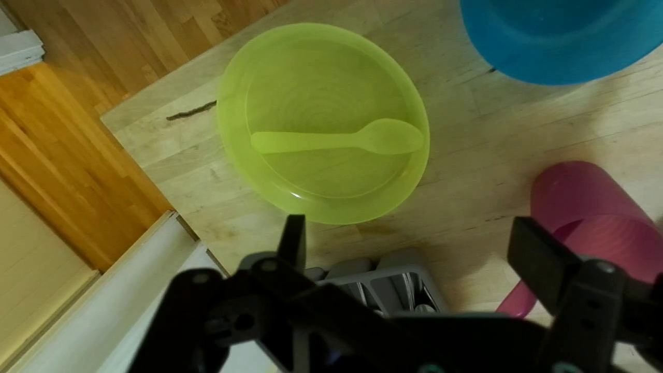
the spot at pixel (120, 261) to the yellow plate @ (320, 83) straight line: 1608 millimetres.
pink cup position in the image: (575, 191)
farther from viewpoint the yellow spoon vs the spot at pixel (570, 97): The yellow spoon.
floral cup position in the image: No floral cup in view.
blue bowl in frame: Yes.
